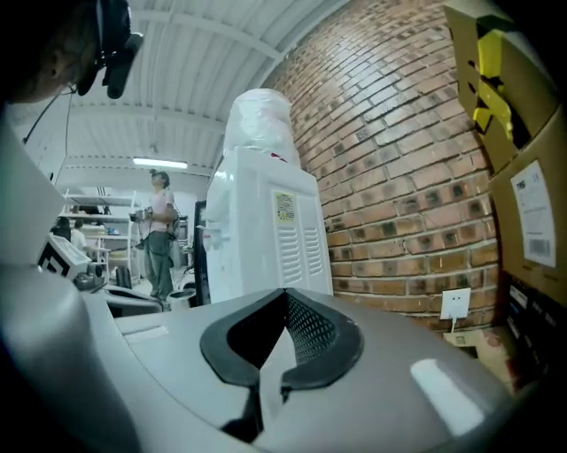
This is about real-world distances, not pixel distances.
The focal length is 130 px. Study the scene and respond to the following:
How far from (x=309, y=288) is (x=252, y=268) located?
163mm

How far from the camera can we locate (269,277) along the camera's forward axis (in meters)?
0.238

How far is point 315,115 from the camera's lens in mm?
583

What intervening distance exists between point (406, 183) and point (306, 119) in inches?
23.94

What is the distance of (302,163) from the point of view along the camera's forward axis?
2.187ft

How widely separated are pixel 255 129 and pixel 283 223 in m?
0.315

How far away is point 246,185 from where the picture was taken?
0.808 feet

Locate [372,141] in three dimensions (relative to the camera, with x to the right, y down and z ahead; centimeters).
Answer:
(31.7, -29.6, 38.8)

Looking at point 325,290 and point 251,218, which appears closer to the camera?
point 251,218

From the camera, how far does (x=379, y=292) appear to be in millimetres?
363

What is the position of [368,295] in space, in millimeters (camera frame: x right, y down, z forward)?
(293, 259, 392)

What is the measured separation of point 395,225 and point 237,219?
0.440 metres

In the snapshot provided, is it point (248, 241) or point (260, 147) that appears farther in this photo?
point (260, 147)

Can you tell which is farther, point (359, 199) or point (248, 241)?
point (359, 199)

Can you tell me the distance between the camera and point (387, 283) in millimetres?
348

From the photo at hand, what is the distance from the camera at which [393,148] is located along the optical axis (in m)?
0.334

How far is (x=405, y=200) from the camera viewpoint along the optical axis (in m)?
0.321

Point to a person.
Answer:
[159,231]
